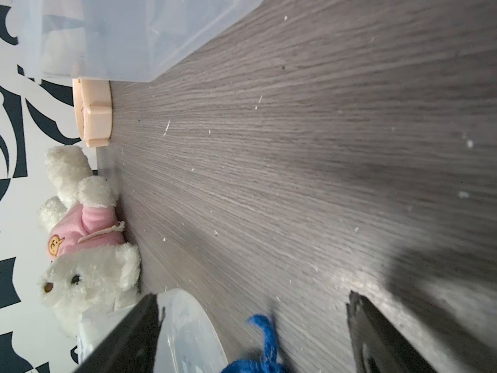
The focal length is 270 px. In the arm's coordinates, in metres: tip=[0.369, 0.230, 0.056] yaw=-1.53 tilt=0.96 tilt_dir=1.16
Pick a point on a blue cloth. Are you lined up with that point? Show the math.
Blue cloth: at (252, 364)
Where the gripper would land if lowered straight down: (333, 272)
Error right in the picture ~ -0.055 m
Error up in the picture ~ -0.078 m
Picture right, in the arm's axes = (cos(yaw), sin(yaw)) = (cos(-1.53), sin(-1.53)) = (0.041, -0.999)
Picture up, in the arm's axes = (-sin(yaw), cos(yaw)) = (0.999, 0.041)
Move = error right * picture right + error up * picture up = -0.055 * (0.041, -0.999) + (-0.078) * (0.999, 0.041) = (-0.080, 0.052) m
New position = tip + move = (0.369, 0.230) + (-0.080, 0.052) = (0.289, 0.282) m
Length of the move = sqrt((-0.080)**2 + 0.052**2) = 0.095 m
Lined up (within 0.02 m)? 0.095 >= 0.02, so no
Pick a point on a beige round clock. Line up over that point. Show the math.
Beige round clock: at (93, 109)
Where the gripper would land if lowered straight down: (333, 272)
Error right in the picture ~ -0.427 m
Error up in the picture ~ 0.084 m
Picture right, in the arm's axes = (cos(yaw), sin(yaw)) = (cos(-1.53), sin(-1.53)) = (0.041, -0.999)
Picture up, in the arm's axes = (-sin(yaw), cos(yaw)) = (0.999, 0.041)
Move = error right * picture right + error up * picture up = -0.427 * (0.041, -0.999) + 0.084 * (0.999, 0.041) = (0.066, 0.430) m
New position = tip + move = (0.369, 0.230) + (0.066, 0.430) = (0.435, 0.660) m
Length of the move = sqrt(0.066**2 + 0.430**2) = 0.435 m
Lined up to begin with (within 0.02 m)? 0.435 >= 0.02, so no
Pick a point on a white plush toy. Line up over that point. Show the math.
White plush toy: at (85, 246)
Where the gripper would land if lowered straight down: (333, 272)
Error right in the picture ~ -0.389 m
Error up in the picture ~ -0.103 m, ignoring height (the point only appears above the landing spot because of the viewpoint)
Picture right, in the arm's axes = (cos(yaw), sin(yaw)) = (cos(-1.53), sin(-1.53)) = (0.041, -0.999)
Picture up, in the arm's axes = (-sin(yaw), cos(yaw)) = (0.999, 0.041)
Move = error right * picture right + error up * picture up = -0.389 * (0.041, -0.999) + (-0.103) * (0.999, 0.041) = (-0.119, 0.384) m
New position = tip + move = (0.369, 0.230) + (-0.119, 0.384) = (0.250, 0.614) m
Length of the move = sqrt((-0.119)**2 + 0.384**2) = 0.402 m
Lined up to begin with (within 0.02 m)? 0.402 >= 0.02, so no
